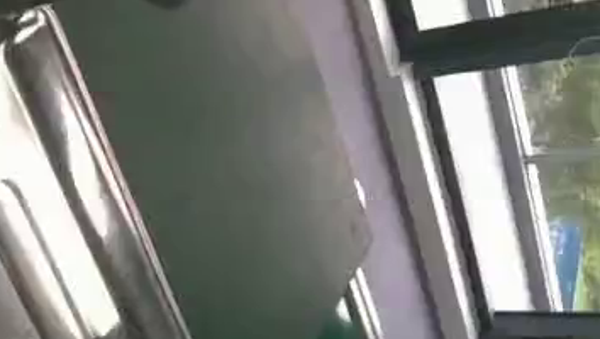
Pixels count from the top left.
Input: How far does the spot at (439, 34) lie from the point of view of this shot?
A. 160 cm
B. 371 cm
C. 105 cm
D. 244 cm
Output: D.
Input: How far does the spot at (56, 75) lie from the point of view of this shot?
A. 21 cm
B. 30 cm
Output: B.
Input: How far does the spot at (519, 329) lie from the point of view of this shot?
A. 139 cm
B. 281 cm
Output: B.
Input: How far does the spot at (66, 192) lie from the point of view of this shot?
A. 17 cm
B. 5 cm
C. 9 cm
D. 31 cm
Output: D.
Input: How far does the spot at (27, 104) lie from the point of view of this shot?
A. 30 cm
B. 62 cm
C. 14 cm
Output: A.
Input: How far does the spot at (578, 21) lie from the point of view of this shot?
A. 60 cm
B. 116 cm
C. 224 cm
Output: C.
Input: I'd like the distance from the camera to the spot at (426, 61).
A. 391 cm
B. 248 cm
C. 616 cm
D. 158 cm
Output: B.
